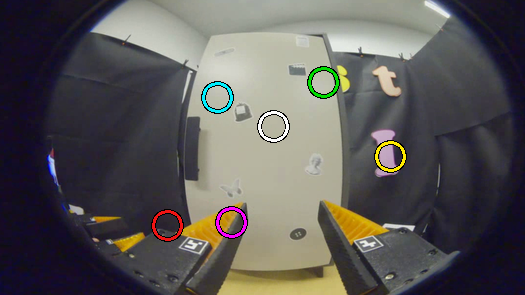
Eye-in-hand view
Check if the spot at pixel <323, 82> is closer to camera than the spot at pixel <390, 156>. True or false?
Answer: true
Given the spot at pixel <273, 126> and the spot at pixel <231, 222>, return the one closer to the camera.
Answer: The spot at pixel <231, 222>, by the look of it.
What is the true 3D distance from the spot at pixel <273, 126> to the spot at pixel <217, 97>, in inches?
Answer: Straight line: 6.1 inches.
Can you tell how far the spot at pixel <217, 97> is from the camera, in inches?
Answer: Depth: 13.2 inches.
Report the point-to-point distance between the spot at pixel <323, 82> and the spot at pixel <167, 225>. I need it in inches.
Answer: Around 49.9 inches.
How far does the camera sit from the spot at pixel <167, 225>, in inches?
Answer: It's 32.5 inches away.
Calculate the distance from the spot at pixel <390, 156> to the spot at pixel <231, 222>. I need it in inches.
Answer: 35.8 inches or so.
